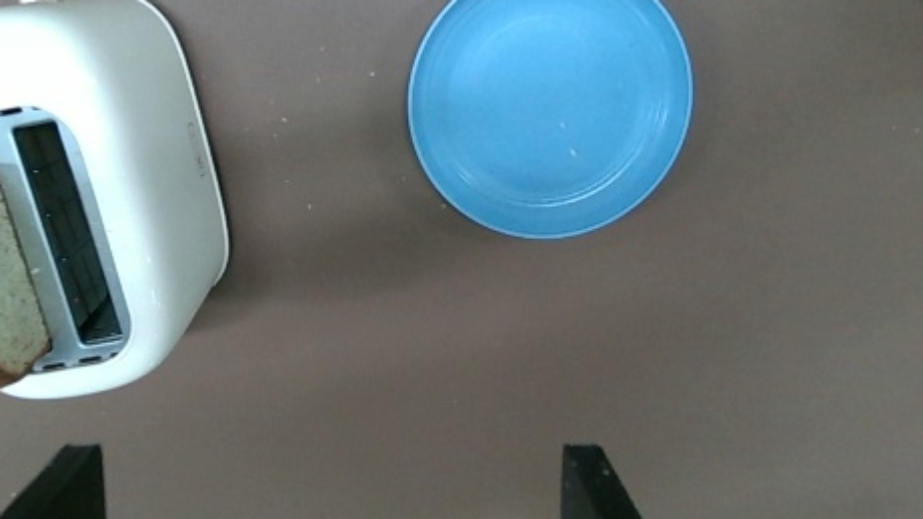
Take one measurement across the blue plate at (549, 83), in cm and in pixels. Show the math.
Real size ~ 19.7 cm
Edge pixels: (409, 97), (691, 97)
Apparent size = 691 - 409 = 282 px
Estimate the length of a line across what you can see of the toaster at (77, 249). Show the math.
Real size ~ 21.7 cm
Edge pixels: (8, 6), (116, 386)
Apparent size = sqrt((116 - 8)**2 + (386 - 6)**2) = 395 px
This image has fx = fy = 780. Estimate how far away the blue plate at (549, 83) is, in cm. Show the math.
Depth = focal length * real size / apparent size = 780 * 19.7 / 282 = 54.5 cm
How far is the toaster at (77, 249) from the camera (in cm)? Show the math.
Depth = focal length * real size / apparent size = 780 * 21.7 / 395 = 42.9 cm
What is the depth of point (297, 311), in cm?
60.6
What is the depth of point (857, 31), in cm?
54.8
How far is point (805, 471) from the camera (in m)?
0.639
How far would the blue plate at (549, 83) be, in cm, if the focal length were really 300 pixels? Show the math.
Depth = focal length * real size / apparent size = 300 * 19.7 / 282 = 21.0 cm
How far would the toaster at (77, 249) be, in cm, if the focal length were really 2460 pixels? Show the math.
Depth = focal length * real size / apparent size = 2460 * 21.7 / 395 = 135.1 cm
